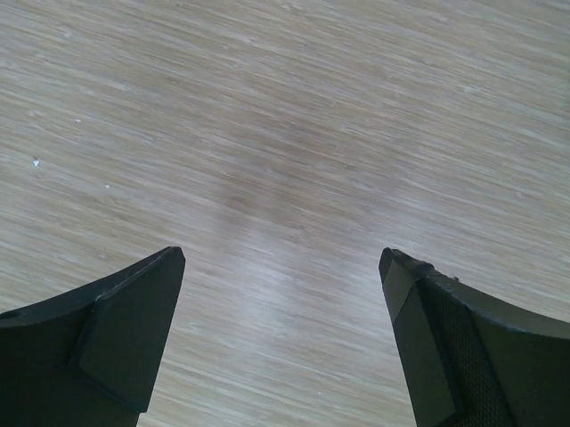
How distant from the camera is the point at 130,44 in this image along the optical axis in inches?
11.35

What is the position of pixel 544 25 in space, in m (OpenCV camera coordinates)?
(0.207, -0.151, 0.277)

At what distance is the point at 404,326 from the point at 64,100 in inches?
12.54

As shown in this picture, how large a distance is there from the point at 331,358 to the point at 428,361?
0.741 feet

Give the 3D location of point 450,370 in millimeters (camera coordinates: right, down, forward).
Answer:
(42, 40, 88)

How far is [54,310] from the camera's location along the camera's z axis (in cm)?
7.7

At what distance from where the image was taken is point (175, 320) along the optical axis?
31.0cm

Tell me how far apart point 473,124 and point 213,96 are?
0.712ft

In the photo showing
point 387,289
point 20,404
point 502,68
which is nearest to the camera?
point 20,404

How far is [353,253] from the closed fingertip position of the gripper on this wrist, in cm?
16.2

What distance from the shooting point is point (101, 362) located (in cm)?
8.5

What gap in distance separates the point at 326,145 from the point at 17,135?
26.6 cm

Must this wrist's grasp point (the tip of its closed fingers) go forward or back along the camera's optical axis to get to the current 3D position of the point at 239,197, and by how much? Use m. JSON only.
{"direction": "forward", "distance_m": 0.148}

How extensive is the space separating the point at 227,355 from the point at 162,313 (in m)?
0.208

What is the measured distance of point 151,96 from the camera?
0.292 metres

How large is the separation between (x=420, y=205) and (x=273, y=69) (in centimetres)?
16.7

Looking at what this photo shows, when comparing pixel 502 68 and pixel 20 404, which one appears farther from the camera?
pixel 502 68

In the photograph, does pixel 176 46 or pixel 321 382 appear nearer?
pixel 176 46

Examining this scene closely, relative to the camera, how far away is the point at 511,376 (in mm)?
64

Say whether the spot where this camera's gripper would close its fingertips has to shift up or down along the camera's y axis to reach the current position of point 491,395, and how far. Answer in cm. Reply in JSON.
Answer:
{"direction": "down", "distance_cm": 2.0}

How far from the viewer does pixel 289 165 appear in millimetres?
294

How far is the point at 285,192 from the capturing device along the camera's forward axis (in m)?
0.296

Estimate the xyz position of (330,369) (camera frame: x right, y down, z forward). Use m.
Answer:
(0.040, 0.140, 0.310)

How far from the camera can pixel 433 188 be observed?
0.292 meters

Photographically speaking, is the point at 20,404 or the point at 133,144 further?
the point at 133,144

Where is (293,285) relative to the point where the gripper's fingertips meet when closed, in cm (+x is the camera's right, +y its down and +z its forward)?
(0.9, 4.5, 15.4)

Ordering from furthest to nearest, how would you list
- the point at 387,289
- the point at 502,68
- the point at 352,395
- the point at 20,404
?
the point at 352,395 → the point at 502,68 → the point at 387,289 → the point at 20,404
